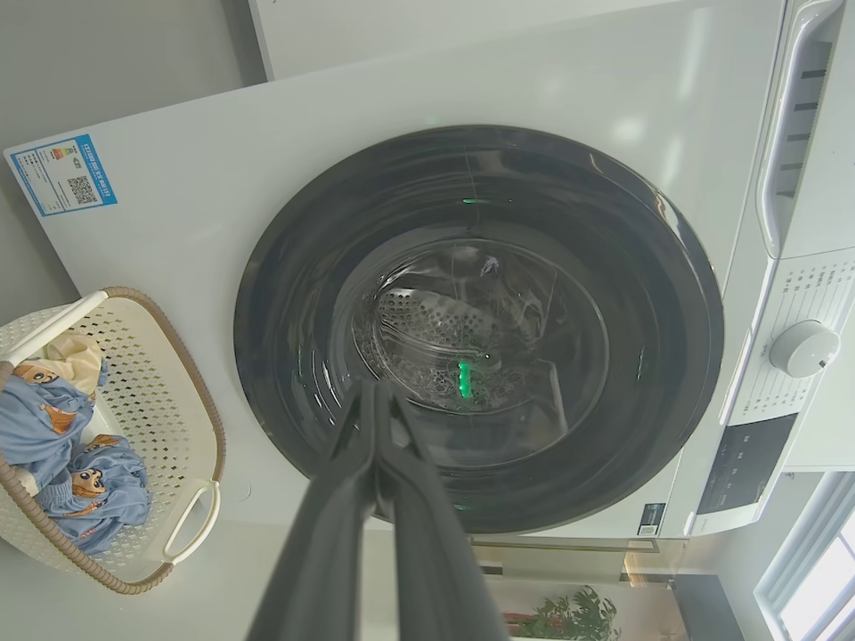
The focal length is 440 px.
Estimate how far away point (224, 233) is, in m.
0.452
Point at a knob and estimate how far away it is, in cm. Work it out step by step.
Pixel: (802, 347)
Opposite edges: (783, 372), (821, 324)
Apparent span = sqrt((821 - 783)^2 + (372 - 324)^2) = 61 px
Physical span ≈ 5.2 cm
Depth = focal length * physical span / apparent span = 440 * 5.2 / 61 = 37.5 cm
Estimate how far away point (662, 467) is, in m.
0.452
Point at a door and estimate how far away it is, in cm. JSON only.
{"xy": [480, 329], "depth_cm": 50.6}
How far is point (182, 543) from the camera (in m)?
0.509
